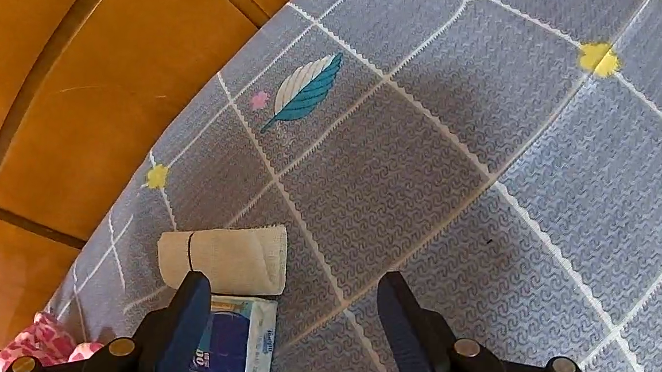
Question: Longest side of the teal leaf — how long? Give it in mm. No need to be exact. Just the number.
Answer: 86

Question: which one is more distant the rolled cloth or the plush toy
Answer: plush toy

Question: Order the teal leaf and the tissue pack by distance to the camera: which is closest?
Answer: tissue pack

Question: How far does the plush toy at pixel (25, 348) sit from the tissue pack at pixel (239, 345)? Give it in mm. No need to be exact. Just the number.
Answer: 260

